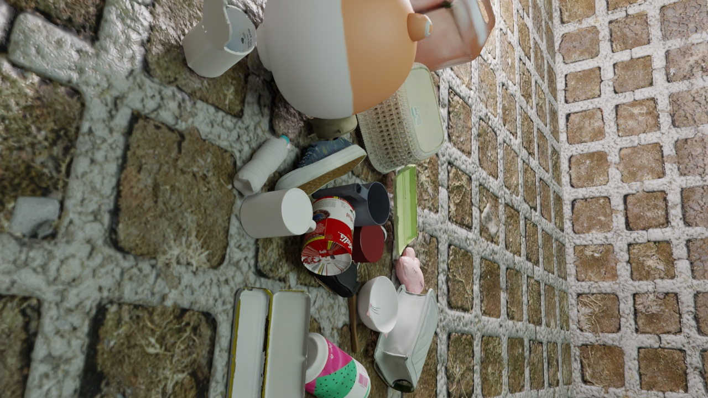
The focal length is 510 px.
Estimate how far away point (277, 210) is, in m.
0.791
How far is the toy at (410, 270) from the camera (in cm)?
120.8
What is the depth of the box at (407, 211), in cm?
118.8
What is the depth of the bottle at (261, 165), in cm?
83.9
